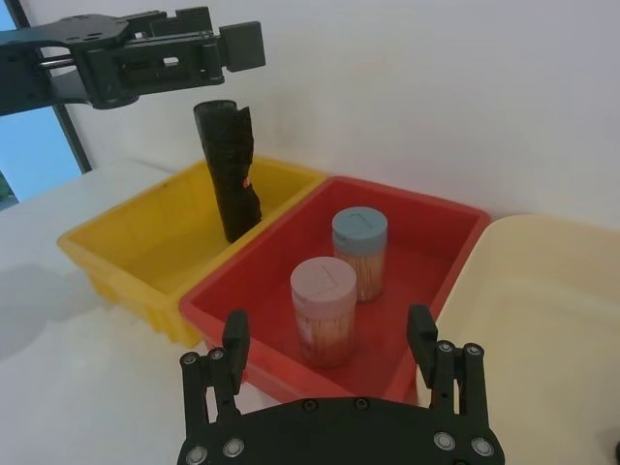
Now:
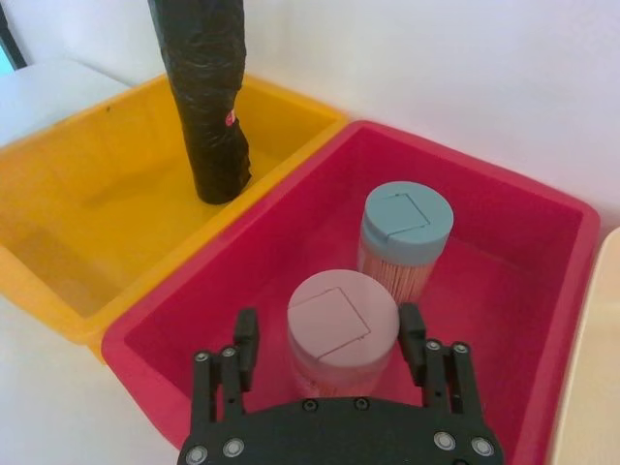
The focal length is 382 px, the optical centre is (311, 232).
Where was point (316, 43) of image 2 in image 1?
[301, 131]
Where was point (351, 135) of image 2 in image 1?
[327, 185]
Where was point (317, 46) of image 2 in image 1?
[302, 132]
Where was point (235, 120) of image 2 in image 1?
[250, 184]
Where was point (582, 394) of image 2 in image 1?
[494, 335]
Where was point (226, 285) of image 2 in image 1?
[248, 280]
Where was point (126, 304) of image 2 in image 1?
[189, 285]
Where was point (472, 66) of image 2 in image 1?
[397, 134]
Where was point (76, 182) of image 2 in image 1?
[143, 235]
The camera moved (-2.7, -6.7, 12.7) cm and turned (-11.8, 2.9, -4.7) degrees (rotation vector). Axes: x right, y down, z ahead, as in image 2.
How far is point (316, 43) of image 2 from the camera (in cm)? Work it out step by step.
Match in image 1: (301, 131)
Lens distortion: small
Corrected for the turn = (301, 131) rotated by (11.8, -2.9, 4.7) degrees = (292, 39)
Parallax in x = 292 - 316 = -24 px
Pixels from centre = 292 - 311 = -19 px
Depth = (focal length * move right - pixels from centre * move ahead) / parallax = (382 * (-2.7) - (-19) * 12.7) / (-24) = (-1031.4 - (-241.3)) / (-24) = -790.1 / (-24) = 32.9 cm
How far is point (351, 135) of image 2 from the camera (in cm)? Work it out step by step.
Match in image 1: (327, 185)
Lens distortion: small
Corrected for the turn = (327, 185) rotated by (11.8, -2.9, 4.7) degrees = (315, 103)
Parallax in x = 315 - 351 = -36 px
Pixels from centre = 315 - 311 = 4 px
Depth = (focal length * move right - pixels from centre * move ahead) / parallax = (382 * (-2.7) - 4 * 12.7) / (-36) = (-1031.4 - 50.8) / (-36) = -1082.2 / (-36) = 30.1 cm
